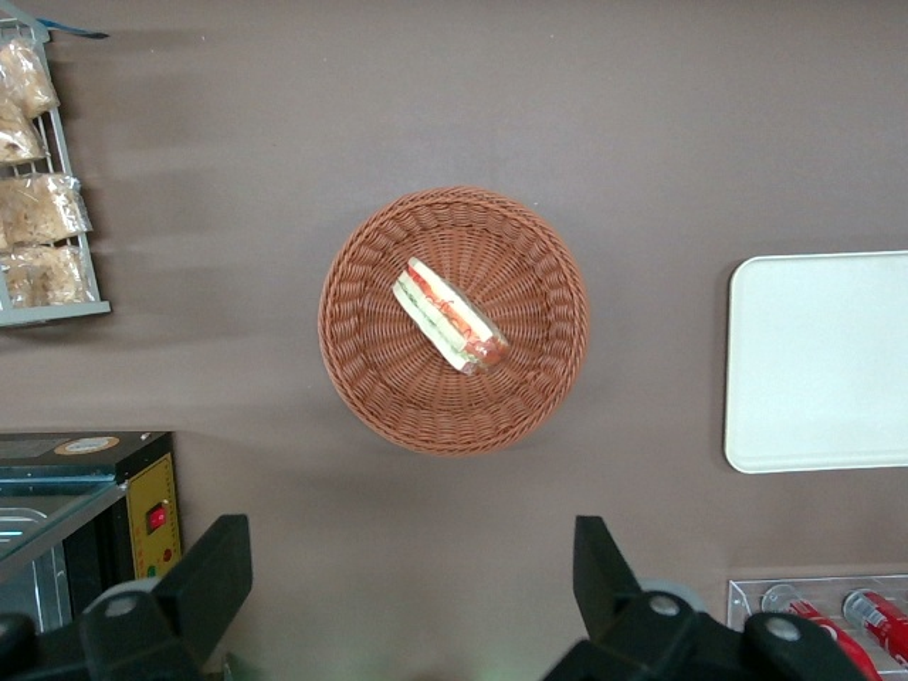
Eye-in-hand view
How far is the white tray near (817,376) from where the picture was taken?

about 63.5 centimeters

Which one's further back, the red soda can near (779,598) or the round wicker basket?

the red soda can

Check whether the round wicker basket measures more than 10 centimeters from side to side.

yep

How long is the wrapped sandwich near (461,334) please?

about 13.4 centimeters

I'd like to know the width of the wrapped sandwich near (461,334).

about 5.7 centimeters

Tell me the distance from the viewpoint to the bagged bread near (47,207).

about 54.4 centimeters

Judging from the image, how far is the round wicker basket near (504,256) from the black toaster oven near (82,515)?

about 47.2 centimeters

